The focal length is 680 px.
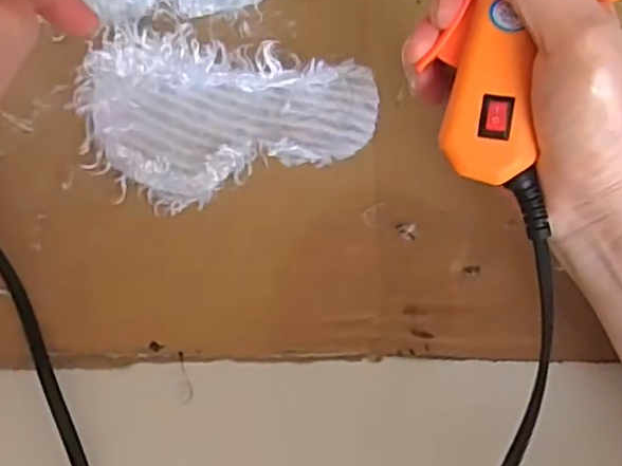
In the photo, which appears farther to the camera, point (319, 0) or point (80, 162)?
point (319, 0)

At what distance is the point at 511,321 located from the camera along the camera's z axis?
0.899 ft

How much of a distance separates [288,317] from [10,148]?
0.149 meters

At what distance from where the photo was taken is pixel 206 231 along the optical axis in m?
0.294

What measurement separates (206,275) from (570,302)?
14.8cm

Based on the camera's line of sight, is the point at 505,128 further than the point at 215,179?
No

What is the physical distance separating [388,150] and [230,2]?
121 mm

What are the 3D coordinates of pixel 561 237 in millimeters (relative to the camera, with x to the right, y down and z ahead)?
(93, 1, 248)

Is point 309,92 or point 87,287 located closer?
point 87,287

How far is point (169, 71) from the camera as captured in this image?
31.5 cm

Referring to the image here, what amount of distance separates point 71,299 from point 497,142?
178 mm

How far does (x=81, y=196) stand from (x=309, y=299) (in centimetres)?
10.9

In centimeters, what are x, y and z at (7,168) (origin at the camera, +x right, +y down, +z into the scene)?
(-13.4, -2.9, 30.3)

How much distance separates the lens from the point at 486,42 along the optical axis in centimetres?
23.1

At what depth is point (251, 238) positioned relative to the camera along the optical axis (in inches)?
11.55

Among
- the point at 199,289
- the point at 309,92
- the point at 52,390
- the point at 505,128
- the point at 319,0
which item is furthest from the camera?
the point at 319,0

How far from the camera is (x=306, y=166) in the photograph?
305 mm

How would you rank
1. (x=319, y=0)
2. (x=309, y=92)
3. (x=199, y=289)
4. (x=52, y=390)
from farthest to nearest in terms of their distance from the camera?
1. (x=319, y=0)
2. (x=309, y=92)
3. (x=199, y=289)
4. (x=52, y=390)

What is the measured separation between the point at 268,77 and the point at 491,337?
0.157m

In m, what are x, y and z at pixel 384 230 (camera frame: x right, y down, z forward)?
(0.032, -0.002, 0.298)

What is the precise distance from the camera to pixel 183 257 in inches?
11.41

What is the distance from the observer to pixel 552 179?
0.235m

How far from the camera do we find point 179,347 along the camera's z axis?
27.5cm
